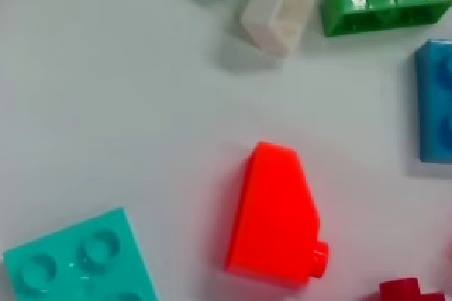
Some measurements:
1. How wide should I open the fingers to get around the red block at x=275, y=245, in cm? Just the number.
2.0
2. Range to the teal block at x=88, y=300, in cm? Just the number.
20.5
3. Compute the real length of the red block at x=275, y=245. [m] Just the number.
0.029
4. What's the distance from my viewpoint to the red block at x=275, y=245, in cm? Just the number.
20.8
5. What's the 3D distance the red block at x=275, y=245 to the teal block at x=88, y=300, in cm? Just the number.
4.7
